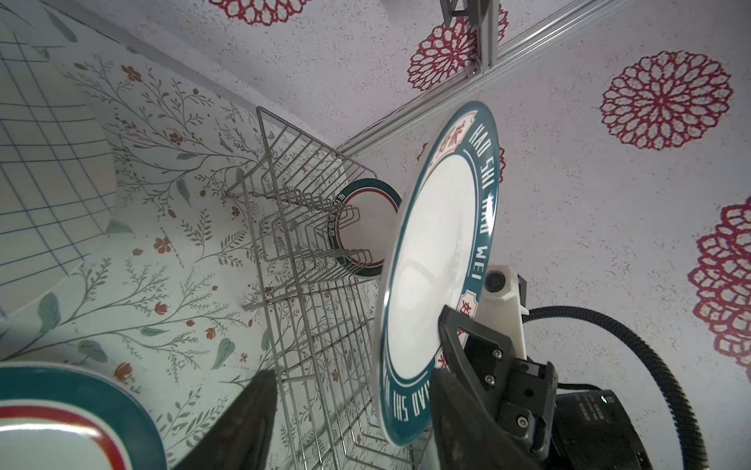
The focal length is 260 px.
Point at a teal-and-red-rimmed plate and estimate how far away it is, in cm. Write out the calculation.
Location: (369, 194)
Opposite edges: (349, 270), (374, 178)
Size in pixels = sqrt((374 - 349)**2 + (270 - 178)**2) = 95 px
Real size ~ 17.2 cm
Distance = focal length * real size / size in pixels = 260 * 17.2 / 95 = 47.1 cm
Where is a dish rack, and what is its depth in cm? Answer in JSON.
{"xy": [317, 304], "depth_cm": 43.4}
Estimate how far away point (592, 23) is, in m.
0.526
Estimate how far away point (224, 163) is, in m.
0.378
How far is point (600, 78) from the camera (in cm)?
52.1
